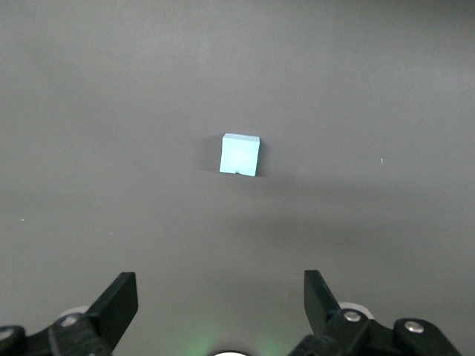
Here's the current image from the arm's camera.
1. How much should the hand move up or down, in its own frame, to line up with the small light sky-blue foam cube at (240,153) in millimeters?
Up 80 millimeters.
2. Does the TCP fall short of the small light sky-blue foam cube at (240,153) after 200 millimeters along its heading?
Yes.
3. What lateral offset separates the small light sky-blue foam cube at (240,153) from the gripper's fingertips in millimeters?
Right 10 millimeters.
